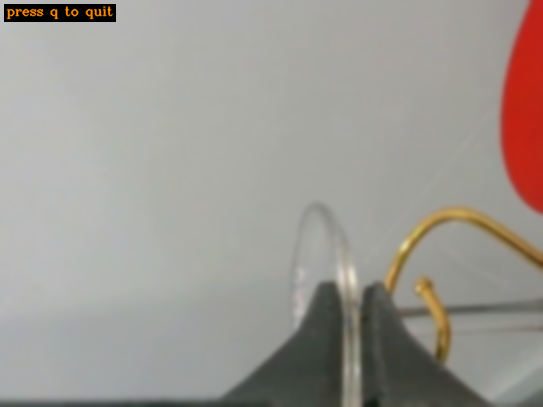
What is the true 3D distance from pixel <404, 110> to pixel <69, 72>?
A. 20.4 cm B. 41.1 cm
A
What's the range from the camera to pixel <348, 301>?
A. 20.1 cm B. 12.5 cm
B
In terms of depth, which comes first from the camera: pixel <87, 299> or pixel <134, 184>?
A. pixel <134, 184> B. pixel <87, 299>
A
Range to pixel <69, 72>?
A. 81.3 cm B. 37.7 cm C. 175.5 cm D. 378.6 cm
B
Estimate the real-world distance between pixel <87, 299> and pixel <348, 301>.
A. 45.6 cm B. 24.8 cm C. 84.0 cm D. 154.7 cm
A
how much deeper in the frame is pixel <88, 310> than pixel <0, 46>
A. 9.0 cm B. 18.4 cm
B
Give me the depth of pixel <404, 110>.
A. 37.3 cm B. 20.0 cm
A
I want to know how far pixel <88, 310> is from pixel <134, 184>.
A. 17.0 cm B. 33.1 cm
A
